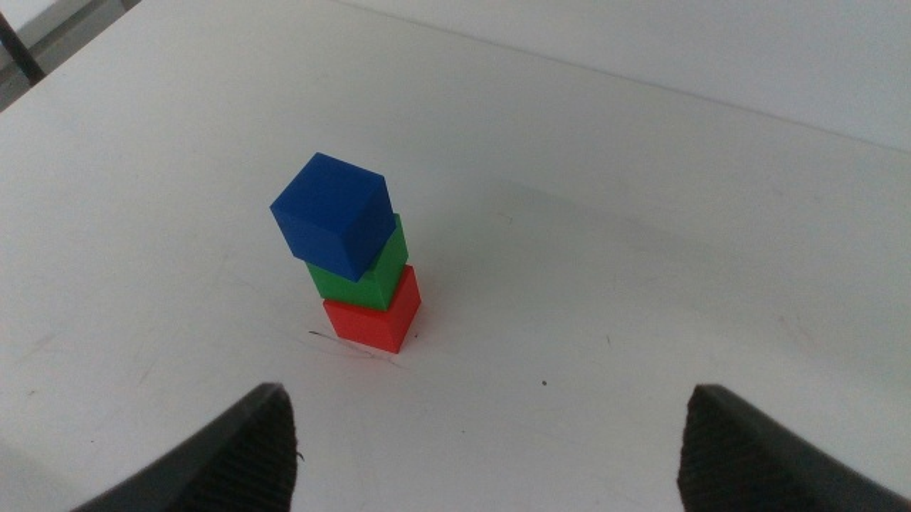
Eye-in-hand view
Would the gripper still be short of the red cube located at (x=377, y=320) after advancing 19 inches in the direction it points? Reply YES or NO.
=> NO.
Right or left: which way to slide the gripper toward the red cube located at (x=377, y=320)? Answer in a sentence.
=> The lateral correction needed for the red cube located at (x=377, y=320) is to the left.
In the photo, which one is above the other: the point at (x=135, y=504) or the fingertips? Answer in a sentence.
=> The fingertips appear above the point at (x=135, y=504) in the photo.
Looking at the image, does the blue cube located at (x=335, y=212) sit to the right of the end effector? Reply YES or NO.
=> NO.
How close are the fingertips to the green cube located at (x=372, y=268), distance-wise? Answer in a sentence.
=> The straight-line distance between the gripper tips and the green cube located at (x=372, y=268) is 11.5 inches.
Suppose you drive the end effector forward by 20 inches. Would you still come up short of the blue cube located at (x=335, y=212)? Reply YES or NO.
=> NO.
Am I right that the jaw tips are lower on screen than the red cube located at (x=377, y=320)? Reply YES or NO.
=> YES.
